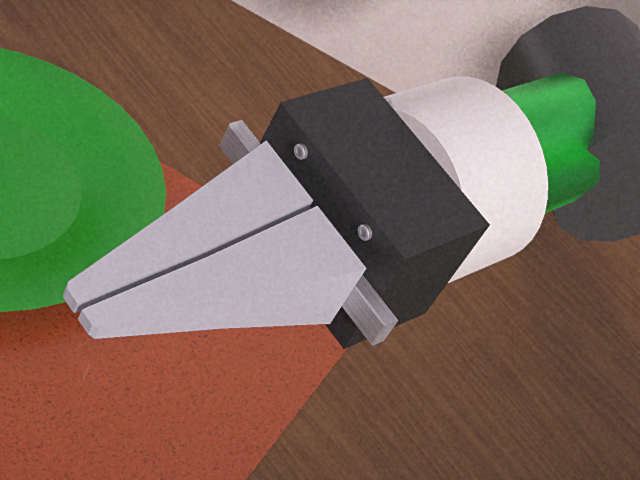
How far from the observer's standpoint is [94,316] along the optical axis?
0.394 m

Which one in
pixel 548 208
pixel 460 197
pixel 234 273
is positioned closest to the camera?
pixel 234 273

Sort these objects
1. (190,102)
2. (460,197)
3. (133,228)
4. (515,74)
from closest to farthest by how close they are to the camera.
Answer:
(460,197) < (515,74) < (133,228) < (190,102)

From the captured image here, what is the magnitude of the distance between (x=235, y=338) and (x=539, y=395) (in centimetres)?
15.9

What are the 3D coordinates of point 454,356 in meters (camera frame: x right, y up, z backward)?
(0.068, -0.059, -0.728)

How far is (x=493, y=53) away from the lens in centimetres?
82.9

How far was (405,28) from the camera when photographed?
2.778 feet

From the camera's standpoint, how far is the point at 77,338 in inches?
26.14

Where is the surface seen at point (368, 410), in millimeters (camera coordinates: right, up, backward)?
(23, -82, -685)

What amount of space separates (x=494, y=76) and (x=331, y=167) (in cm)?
41.8

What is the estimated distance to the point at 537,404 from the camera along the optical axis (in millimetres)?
720

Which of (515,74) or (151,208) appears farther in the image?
(151,208)

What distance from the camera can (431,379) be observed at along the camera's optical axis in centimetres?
71.1

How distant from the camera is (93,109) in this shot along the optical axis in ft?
2.499

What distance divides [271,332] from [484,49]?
0.234 meters

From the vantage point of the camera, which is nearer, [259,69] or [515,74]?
[515,74]

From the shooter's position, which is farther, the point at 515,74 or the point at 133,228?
the point at 133,228

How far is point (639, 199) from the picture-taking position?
0.532 meters

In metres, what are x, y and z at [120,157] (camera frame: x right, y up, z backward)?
(-0.103, 0.043, -0.743)

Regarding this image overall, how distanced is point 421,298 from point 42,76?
0.369 metres

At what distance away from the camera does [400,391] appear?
0.700 meters

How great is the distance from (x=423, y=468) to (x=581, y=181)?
0.687 ft

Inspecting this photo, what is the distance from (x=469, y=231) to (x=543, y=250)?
374 millimetres
